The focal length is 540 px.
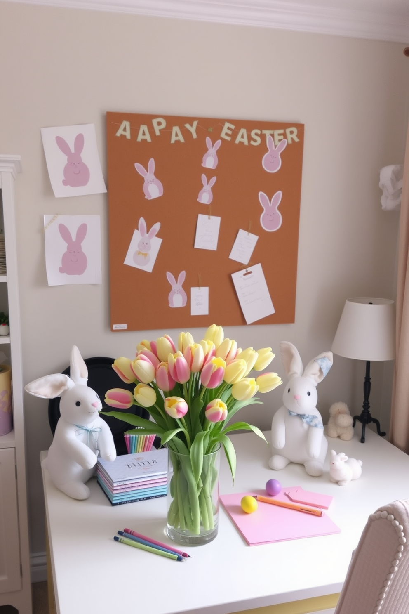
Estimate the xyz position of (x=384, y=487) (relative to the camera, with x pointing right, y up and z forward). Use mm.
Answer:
(577, -579, 1734)

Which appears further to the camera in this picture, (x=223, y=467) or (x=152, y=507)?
(x=223, y=467)

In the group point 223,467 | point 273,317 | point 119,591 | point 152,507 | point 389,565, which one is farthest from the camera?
point 273,317

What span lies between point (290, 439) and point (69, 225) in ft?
3.57

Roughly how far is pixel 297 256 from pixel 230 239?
0.31m

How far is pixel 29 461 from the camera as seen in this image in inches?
81.8

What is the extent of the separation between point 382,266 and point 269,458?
1.01 m

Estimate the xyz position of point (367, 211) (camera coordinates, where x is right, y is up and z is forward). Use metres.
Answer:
(0.70, 0.41, 2.31)

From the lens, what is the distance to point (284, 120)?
84.1 inches

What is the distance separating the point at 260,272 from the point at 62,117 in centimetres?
94

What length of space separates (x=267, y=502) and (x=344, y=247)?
1.17 meters

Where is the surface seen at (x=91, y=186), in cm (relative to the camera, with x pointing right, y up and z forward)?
(-41, 44, 195)

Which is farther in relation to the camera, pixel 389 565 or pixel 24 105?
pixel 24 105

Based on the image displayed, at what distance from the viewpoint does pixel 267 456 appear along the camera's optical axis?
76.5 inches

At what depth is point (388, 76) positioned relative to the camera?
2232 millimetres

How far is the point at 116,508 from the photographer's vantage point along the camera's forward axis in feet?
5.12

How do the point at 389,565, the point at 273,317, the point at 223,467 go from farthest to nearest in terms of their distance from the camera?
the point at 273,317, the point at 223,467, the point at 389,565

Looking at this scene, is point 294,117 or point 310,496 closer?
point 310,496

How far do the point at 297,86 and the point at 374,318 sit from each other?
0.96m

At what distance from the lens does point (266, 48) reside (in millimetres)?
2066

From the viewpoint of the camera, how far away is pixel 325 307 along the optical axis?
2320 millimetres

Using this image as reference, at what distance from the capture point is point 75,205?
1.96m

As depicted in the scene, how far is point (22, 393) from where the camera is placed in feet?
6.04
